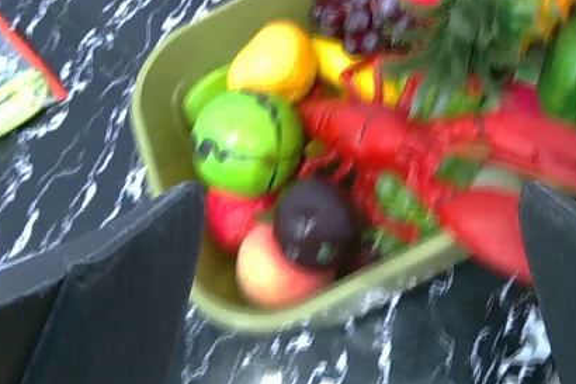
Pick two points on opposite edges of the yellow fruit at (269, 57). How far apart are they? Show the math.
Real size ~ 6.3 cm
Edge pixels: (241, 51), (316, 67)
Size in the image = sqrt((316 - 241)**2 + (67 - 51)**2) = 77 px
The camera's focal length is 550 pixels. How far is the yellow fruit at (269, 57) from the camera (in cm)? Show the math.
Distance = focal length * real size / size in the image = 550 * 6.3 / 77 = 45.0 cm
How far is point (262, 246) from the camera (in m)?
0.390
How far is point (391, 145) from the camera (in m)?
0.365
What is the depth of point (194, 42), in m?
0.486
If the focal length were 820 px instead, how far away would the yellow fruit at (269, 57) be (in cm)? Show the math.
Distance = focal length * real size / size in the image = 820 * 6.3 / 77 = 67.1 cm
